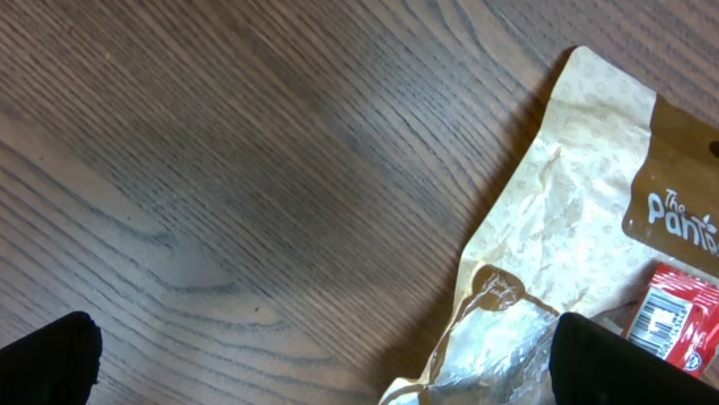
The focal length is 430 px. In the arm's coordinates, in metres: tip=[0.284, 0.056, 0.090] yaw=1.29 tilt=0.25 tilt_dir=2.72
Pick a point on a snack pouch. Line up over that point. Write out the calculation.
Snack pouch: at (616, 203)
Where the gripper would land: (307, 215)
Offset right in the picture ≈ 0.121 m
Offset up in the picture ≈ 0.013 m
Picture right, in the arm's axes = (cos(yaw), sin(yaw)) = (cos(1.29), sin(1.29)) = (0.277, 0.961)
Picture up, in the arm's axes = (-sin(yaw), cos(yaw)) = (-0.961, 0.277)
Move = offset right · picture right + offset up · picture up = 0.121 · (0.277, 0.961) + 0.013 · (-0.961, 0.277) = (0.021, 0.120) m
Goal = tip + move = (0.284, 0.056) + (0.021, 0.120) = (0.305, 0.176) m
Length of the move = √(0.021² + 0.120²) = 0.122 m
Already lined up (within 0.02 m)? 0.122 ≥ 0.02, so no
